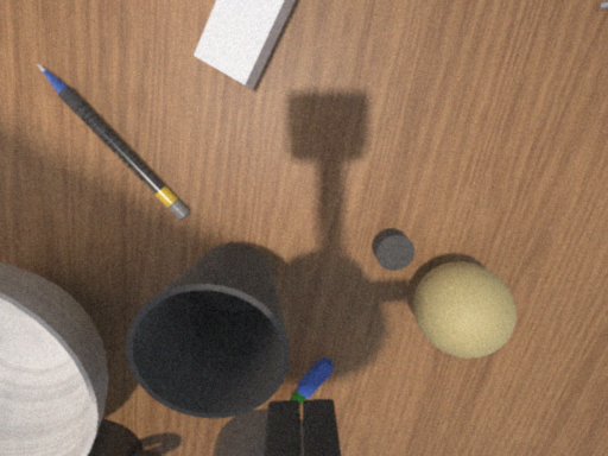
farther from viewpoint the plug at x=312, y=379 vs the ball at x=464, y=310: The plug.
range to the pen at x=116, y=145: 20cm.
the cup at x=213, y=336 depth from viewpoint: 21cm.
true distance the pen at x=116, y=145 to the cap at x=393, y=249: 17cm.
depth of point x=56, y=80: 19cm.
